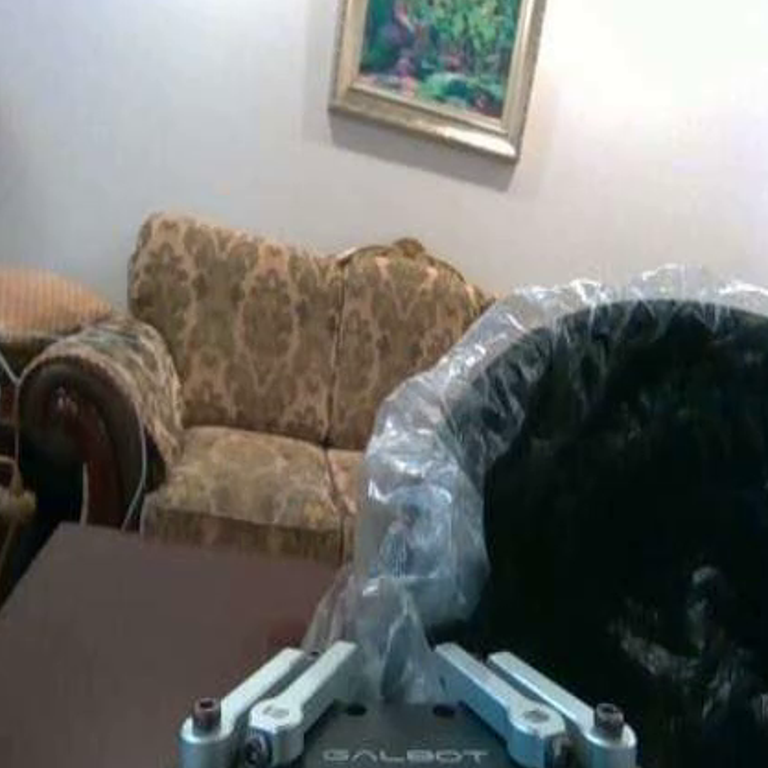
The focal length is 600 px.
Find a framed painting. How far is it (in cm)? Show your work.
Location: (435, 63)
Edge pixels: (338, 54), (532, 75)
Span in pixels = √((532 - 338)² + (75 - 54)²) = 195 px
Actual span ≈ 79.0 cm
Depth = focal length × actual span / span in pixels = 600 × 79.0 / 195 = 243.1 cm
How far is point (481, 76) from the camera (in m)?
2.414
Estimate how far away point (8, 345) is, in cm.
172.1
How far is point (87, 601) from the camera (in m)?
0.950
